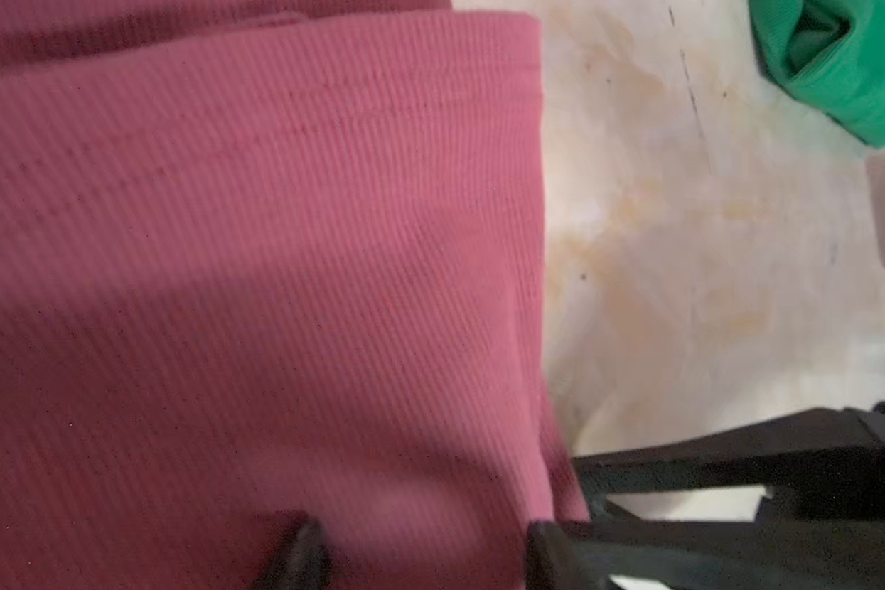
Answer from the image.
From the wrist camera, does the cloth at (836, 32) show up left or right of the gripper?
Answer:
right
Along the approach direction, how far is the cloth at (836, 32) past the fingertips?
Answer:
8.9 in
Find how much the cloth at (836, 32) is above or below the end effector axis, per the wrist camera.
Answer:
up by 3.3 in
